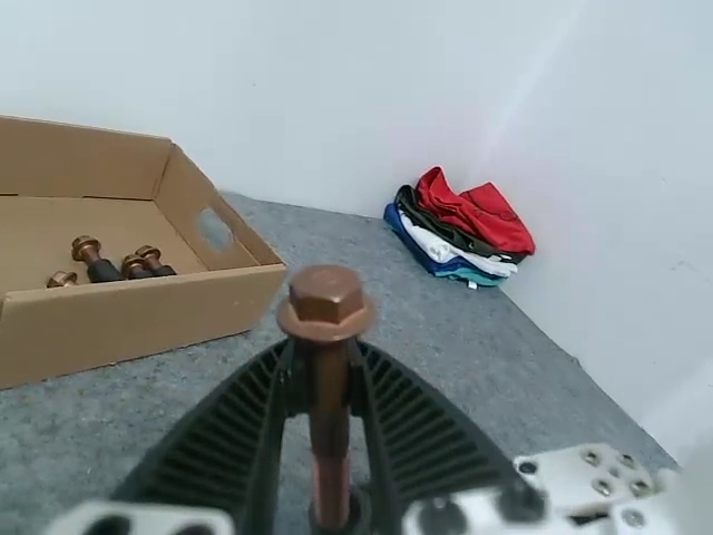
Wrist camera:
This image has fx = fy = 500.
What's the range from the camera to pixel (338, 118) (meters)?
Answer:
0.60m
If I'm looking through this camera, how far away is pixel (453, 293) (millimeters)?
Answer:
672mm
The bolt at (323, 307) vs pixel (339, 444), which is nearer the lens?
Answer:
the bolt at (323, 307)
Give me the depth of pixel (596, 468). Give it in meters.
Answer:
0.17m
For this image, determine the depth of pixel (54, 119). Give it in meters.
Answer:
0.44m
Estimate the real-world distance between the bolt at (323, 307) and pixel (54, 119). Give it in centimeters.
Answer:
43cm
